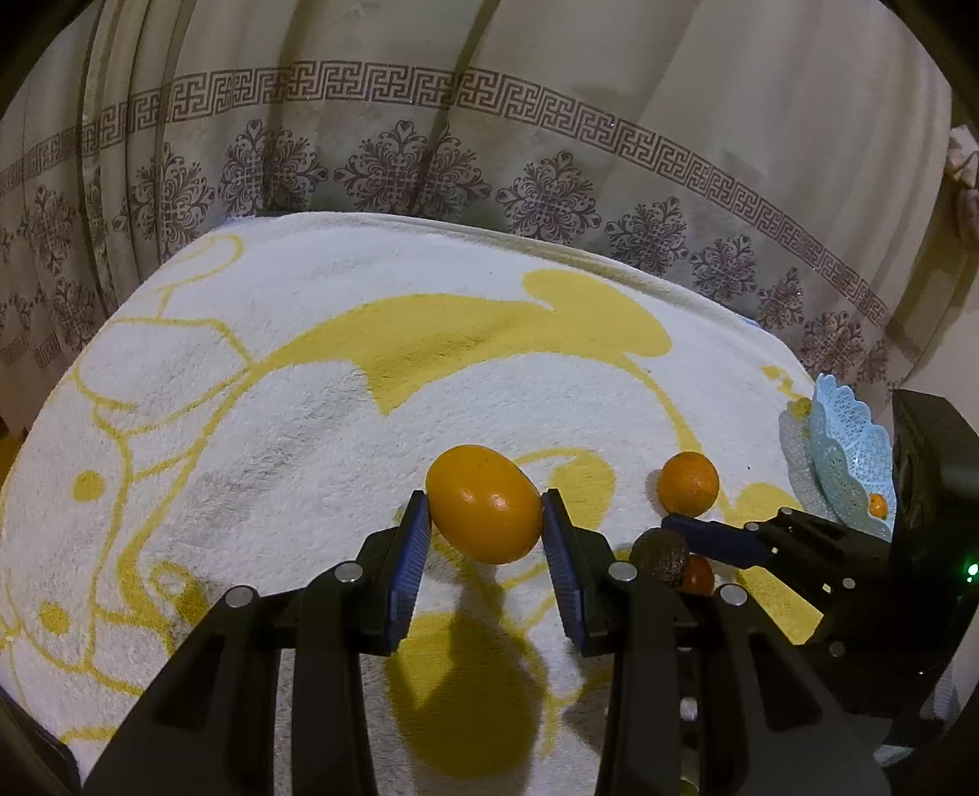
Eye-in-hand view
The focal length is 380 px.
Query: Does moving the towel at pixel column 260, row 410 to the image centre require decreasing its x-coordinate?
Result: No
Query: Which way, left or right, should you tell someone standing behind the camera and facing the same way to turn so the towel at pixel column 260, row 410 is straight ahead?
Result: Left
